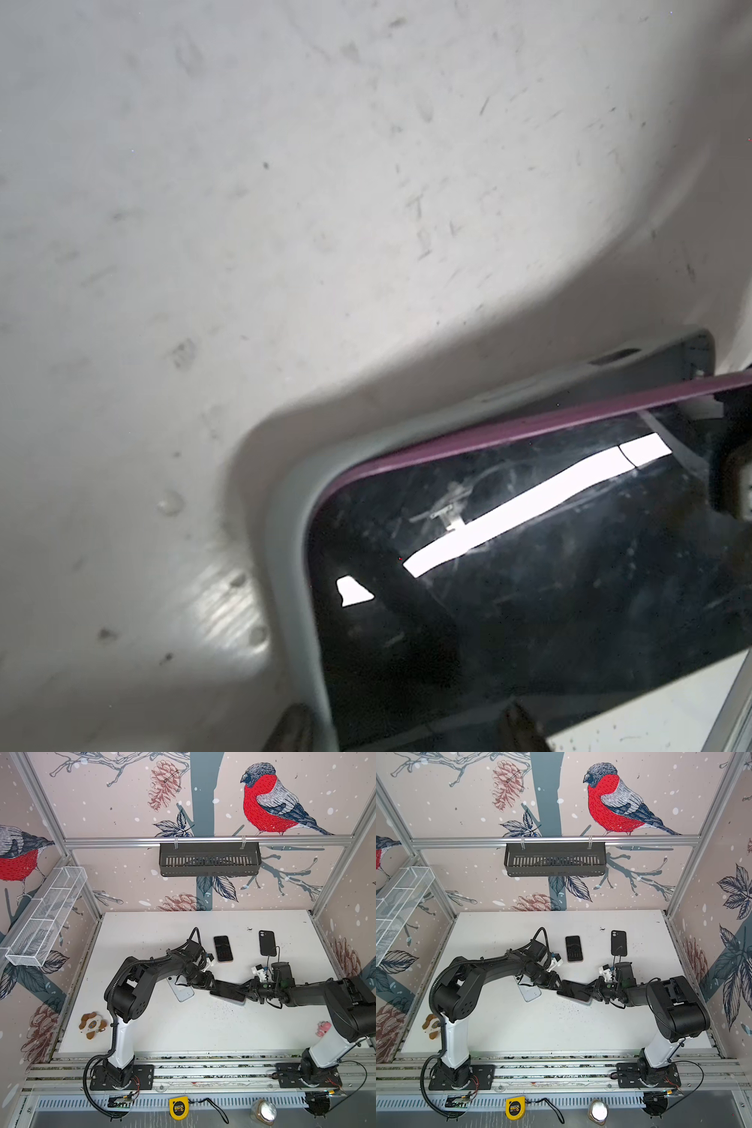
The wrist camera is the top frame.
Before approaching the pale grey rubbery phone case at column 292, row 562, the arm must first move 0.018 m to the left and 0.032 m up.
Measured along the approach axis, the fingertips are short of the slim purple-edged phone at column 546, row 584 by 0.027 m.
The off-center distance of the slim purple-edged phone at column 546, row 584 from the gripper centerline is 0.033 m to the right.
